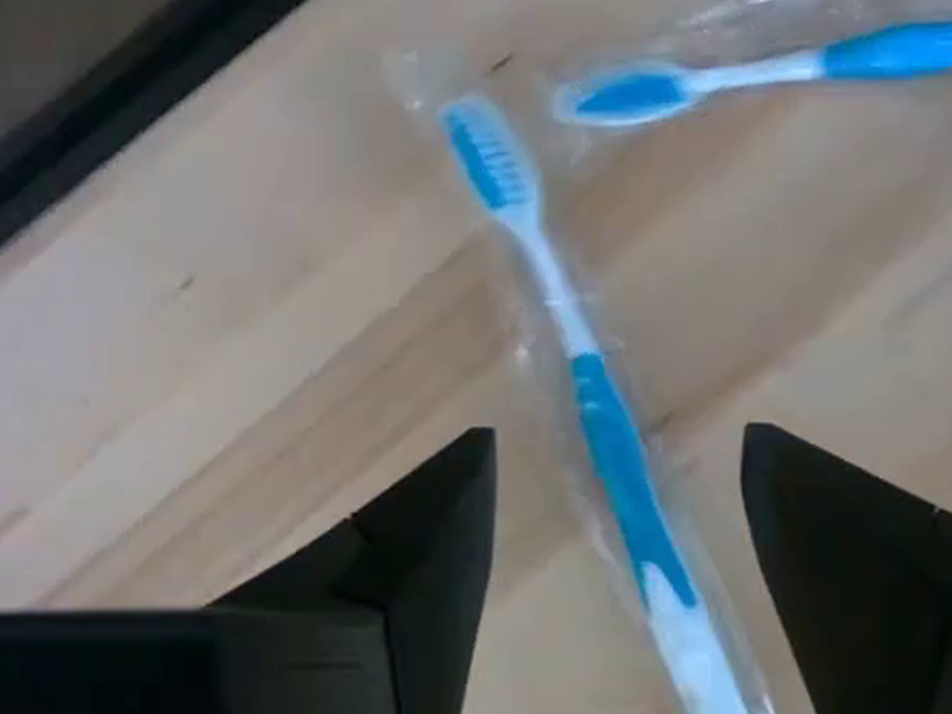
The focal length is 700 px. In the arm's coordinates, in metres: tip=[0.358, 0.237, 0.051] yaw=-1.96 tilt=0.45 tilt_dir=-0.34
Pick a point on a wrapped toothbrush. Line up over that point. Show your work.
Wrapped toothbrush: at (592, 402)
Going straight down, the gripper lands at: (618, 444)
Error right in the picture ≈ -0.005 m
Error up in the picture ≈ 0.010 m
Picture right, in the arm's axes = (cos(yaw), sin(yaw)) = (cos(-1.96), sin(-1.96)) = (-0.379, -0.925)
Picture up, in the arm's axes = (-sin(yaw), cos(yaw)) = (0.925, -0.379)
Move = error right × picture right + error up × picture up = -0.005 × (-0.379, -0.925) + 0.010 × (0.925, -0.379) = (0.011, 0.001) m
Target = tip + move = (0.358, 0.237) + (0.011, 0.001) = (0.369, 0.238) m
Distance to move = √(0.011² + 0.001²) = 0.011 m
Lined up to begin with (within 0.02 m)? 0.011 < 0.02, so yes
